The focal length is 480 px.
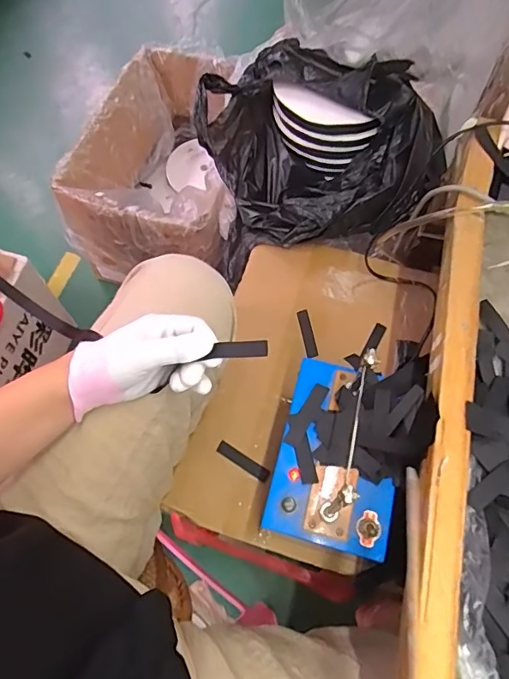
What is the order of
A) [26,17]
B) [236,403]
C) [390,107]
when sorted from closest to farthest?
[236,403]
[390,107]
[26,17]

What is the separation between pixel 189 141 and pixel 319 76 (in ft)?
2.120

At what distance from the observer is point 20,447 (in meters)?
0.389

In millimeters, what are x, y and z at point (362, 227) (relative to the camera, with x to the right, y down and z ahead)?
(158, -163, 695)

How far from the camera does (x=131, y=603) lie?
0.356m

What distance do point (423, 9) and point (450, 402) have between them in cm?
58.2

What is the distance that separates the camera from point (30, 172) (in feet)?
4.769

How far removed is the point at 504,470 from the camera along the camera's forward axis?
388 mm

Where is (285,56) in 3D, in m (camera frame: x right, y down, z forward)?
(0.047, -0.426, 0.717)

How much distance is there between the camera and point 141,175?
1.209 m

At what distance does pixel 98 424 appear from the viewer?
1.465 ft

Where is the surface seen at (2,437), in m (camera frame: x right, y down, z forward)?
(-0.200, 0.078, 0.379)

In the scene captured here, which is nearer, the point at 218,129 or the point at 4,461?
the point at 4,461

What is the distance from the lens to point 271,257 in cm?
70.4

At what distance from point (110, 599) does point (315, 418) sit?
237mm

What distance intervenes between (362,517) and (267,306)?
0.325 meters

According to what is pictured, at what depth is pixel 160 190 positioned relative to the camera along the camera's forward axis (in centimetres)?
127.9

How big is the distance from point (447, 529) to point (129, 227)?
0.817 metres

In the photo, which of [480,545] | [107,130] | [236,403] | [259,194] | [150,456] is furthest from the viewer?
[107,130]

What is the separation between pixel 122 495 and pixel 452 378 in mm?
322

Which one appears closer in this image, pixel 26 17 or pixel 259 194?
pixel 259 194

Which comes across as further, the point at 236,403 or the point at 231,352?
the point at 236,403

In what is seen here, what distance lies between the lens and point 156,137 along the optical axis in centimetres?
119.6
